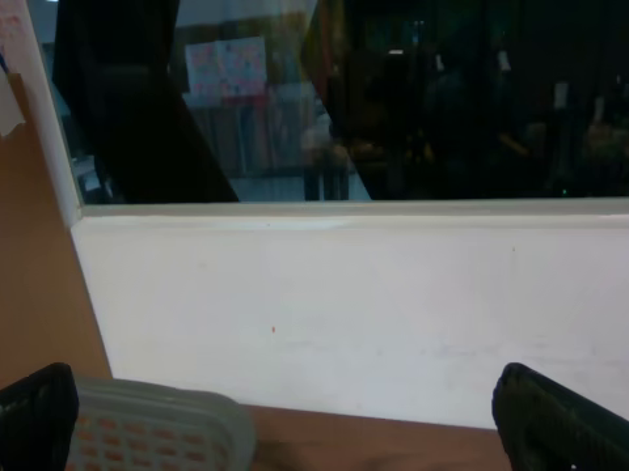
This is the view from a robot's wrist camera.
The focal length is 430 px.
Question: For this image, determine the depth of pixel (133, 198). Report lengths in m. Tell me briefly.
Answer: Depth: 0.711 m.

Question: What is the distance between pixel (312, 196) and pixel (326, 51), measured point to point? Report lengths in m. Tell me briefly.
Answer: About 0.207 m, straight-line.

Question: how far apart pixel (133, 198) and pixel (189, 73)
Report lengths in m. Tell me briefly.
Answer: Straight line: 0.236 m.

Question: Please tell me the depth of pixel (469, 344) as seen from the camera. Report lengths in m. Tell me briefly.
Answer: Approximately 0.662 m.

